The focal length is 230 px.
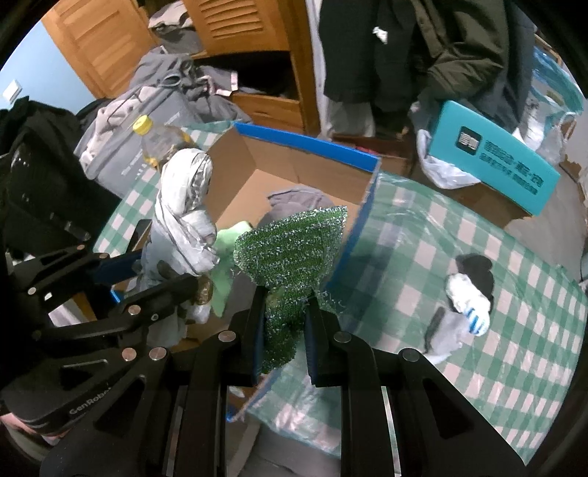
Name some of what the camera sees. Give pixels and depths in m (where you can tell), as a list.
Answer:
- grey cloth [298, 202]: 0.287 m
- sparkly green mesh scrubber [294, 246]
- bag [184, 217]: 0.133 m
- green checked tablecloth [520, 312]

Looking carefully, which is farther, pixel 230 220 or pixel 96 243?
pixel 96 243

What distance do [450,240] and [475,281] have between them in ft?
0.250

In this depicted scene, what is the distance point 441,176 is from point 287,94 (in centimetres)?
84.2

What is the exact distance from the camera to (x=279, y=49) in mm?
514

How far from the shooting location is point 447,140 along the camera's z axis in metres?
0.348

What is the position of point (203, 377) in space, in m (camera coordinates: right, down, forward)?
(-0.025, 0.043, 0.056)

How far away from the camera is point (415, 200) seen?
298mm

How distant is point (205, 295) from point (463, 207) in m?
0.370

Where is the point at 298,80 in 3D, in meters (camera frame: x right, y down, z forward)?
(0.045, -0.512, 0.614)

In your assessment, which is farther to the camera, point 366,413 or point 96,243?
point 96,243

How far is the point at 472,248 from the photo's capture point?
0.852 ft

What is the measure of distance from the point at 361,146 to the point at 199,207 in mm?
718

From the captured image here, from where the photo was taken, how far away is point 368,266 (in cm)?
28.3

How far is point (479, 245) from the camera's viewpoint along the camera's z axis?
25.7cm

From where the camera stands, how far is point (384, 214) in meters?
0.308

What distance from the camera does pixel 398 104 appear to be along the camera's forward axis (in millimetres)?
418
